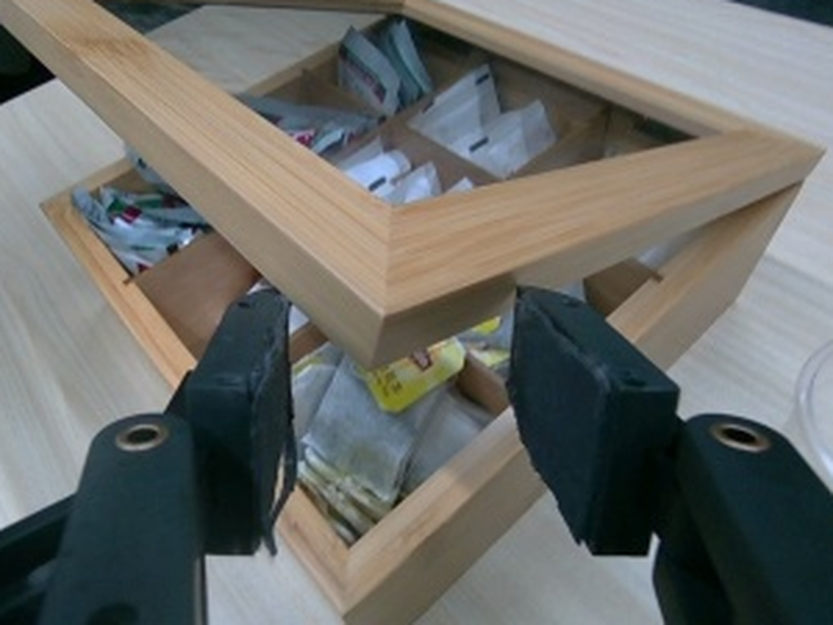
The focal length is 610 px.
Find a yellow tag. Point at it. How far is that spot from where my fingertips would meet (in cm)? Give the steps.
Where the fingertips would meet: at (396, 326), depth ~ 11.2 cm
Yellow tag: at (420, 370), depth ~ 19.5 cm
Forward = object depth - fingertip depth = 19.5 - 11.2 = 8.3 cm
Right of the fingertips ~ 1.4 cm
Down from the fingertips ~ 1.9 cm
Total distance = sqrt(forward**2 + right**2 + down**2) = sqrt(8.3**2 + 1.4**2 + 1.9**2) = 8.6 cm
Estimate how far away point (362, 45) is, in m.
0.308
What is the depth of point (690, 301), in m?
0.215
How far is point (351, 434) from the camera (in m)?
0.203
